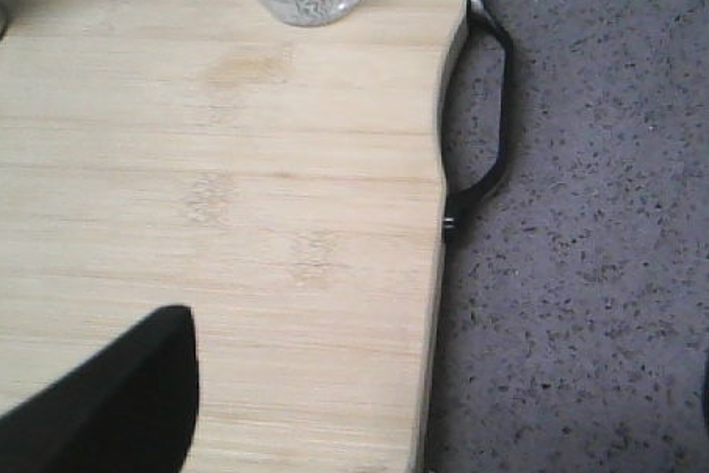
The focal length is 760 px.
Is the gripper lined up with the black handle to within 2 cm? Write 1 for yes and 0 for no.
0
